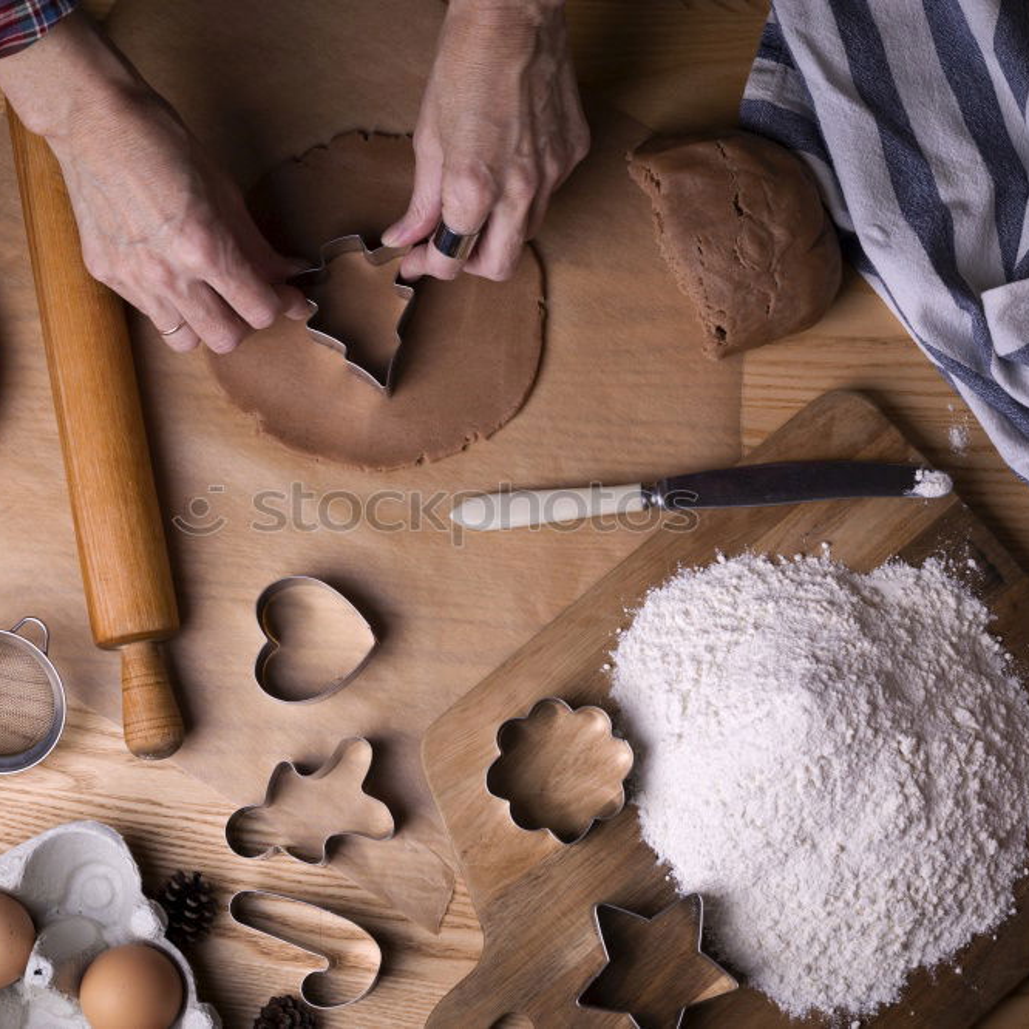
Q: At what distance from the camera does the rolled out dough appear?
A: 28.8 inches.
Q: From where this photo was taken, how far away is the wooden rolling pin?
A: 27.4 inches.
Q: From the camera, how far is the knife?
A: 28.0 inches.
